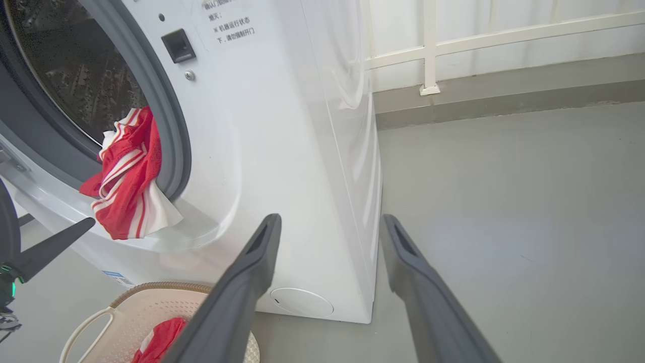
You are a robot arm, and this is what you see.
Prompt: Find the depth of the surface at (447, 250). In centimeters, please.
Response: About 47 centimeters.

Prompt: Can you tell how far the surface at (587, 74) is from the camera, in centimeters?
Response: About 69 centimeters.

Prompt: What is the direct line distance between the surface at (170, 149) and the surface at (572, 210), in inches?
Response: About 27 inches.

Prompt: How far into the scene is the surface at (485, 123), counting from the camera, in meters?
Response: About 0.74 meters.

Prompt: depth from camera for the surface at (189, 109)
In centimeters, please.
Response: About 22 centimeters.

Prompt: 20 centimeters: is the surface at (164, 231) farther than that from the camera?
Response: Yes.

